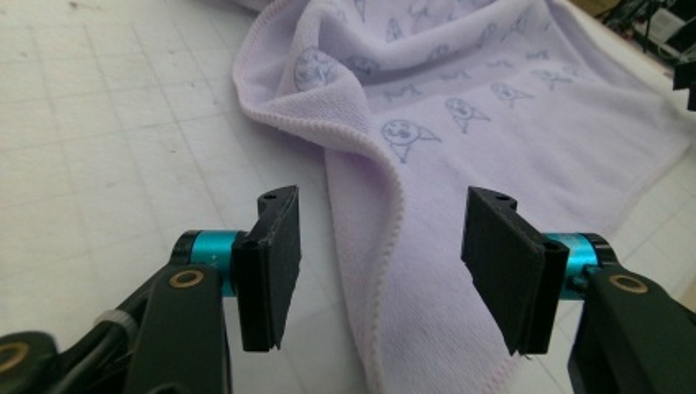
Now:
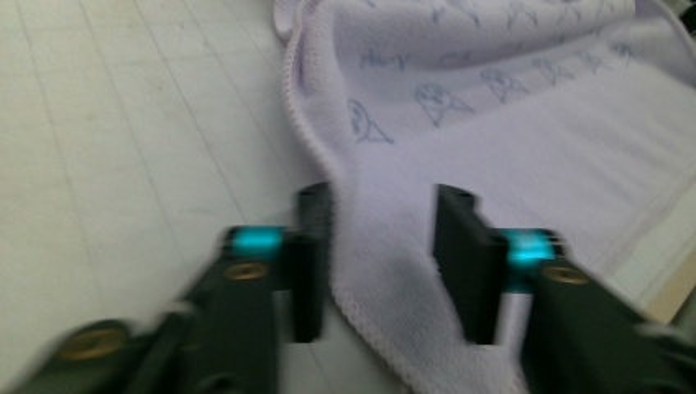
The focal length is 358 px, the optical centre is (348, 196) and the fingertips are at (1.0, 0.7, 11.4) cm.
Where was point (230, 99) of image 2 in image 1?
[239, 160]
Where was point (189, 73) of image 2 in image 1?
[200, 134]
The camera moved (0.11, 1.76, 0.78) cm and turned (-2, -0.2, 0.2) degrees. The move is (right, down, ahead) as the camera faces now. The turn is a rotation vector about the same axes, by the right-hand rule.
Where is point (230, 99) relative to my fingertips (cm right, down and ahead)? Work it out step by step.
Match in image 1: (239, 160)
Lens distortion: small
Without the rotation = (239, 160) rotated by (2, 0.2, -0.2) degrees = (240, 148)
Disparity in y = 148 - 99 = 49 px
Pixels from centre = 148 - 196 = -48 px
Depth = (focal length * move down - pixels from centre * move ahead) / disparity = (358 * 1.76 - (-48) * 0.78) / 49 = (630.08 - (-37.44)) / 49 = 667.52 / 49 = 13.6 cm
Right of the camera = (x - centre x) * depth / focal length = (230 - 348) * 13.6 / 358 = -4.5 cm
Down from the camera = (y - centre y) * depth / focal length = (99 - 196) * 13.6 / 358 = -3.7 cm
From the fingertips = (right, down, depth) - fingertips = (-4.5, -3.7, 13.6) - (1.0, 0.7, 11.4) = (-5.5, -4.4, 2.2) cm
Between the fingers? no
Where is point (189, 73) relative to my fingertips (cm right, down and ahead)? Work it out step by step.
Match in image 1: (200, 134)
Lens distortion: small
Without the rotation = (200, 134) rotated by (2, 0.2, -0.2) degrees = (200, 122)
Disparity in y = 122 - 73 = 49 px
Pixels from centre = 122 - 196 = -74 px
Depth = (focal length * move down - pixels from centre * move ahead) / disparity = (358 * 1.76 - (-74) * 0.78) / 49 = (630.08 - (-57.72)) / 49 = 687.8 / 49 = 14.0 cm
Right of the camera = (x - centre x) * depth / focal length = (189 - 348) * 14.0 / 358 = -6.2 cm
Down from the camera = (y - centre y) * depth / focal length = (73 - 196) * 14.0 / 358 = -4.8 cm
From the fingertips = (right, down, depth) - fingertips = (-6.2, -4.8, 14.0) - (1.0, 0.7, 11.4) = (-7.2, -5.5, 2.6) cm
Between the fingers? no
